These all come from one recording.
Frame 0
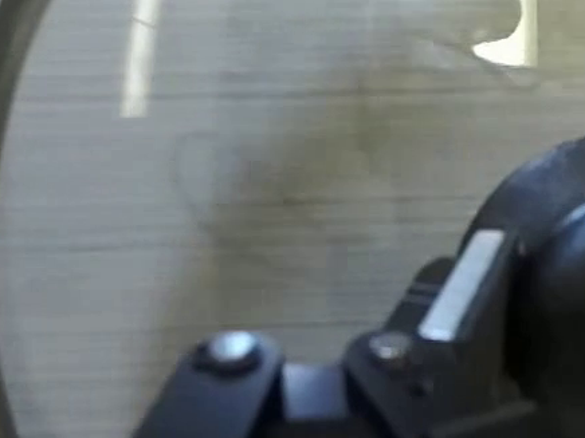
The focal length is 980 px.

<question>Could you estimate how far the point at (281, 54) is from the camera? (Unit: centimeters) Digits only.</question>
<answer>22.7</answer>
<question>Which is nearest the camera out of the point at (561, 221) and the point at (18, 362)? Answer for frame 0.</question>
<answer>point at (561, 221)</answer>
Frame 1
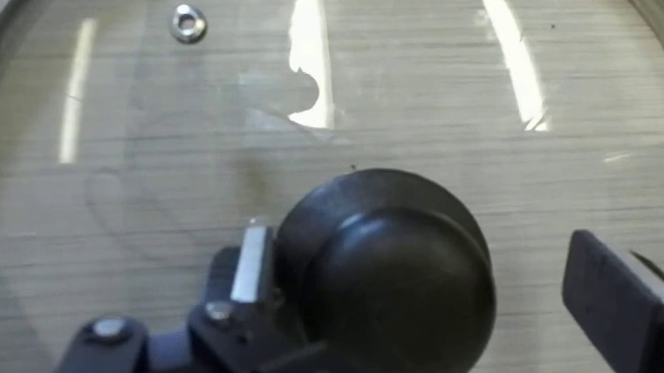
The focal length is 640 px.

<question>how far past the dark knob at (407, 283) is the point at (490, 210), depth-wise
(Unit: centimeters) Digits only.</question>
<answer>5.4</answer>
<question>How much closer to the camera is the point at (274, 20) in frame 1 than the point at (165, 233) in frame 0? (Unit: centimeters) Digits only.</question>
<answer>4.3</answer>
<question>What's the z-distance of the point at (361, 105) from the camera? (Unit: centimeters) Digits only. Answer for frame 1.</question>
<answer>20.0</answer>
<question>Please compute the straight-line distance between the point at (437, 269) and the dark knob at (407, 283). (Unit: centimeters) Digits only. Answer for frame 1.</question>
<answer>0.8</answer>
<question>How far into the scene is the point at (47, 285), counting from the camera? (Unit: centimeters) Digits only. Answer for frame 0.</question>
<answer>24.1</answer>
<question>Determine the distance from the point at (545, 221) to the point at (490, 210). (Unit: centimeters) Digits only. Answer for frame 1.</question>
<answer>1.9</answer>
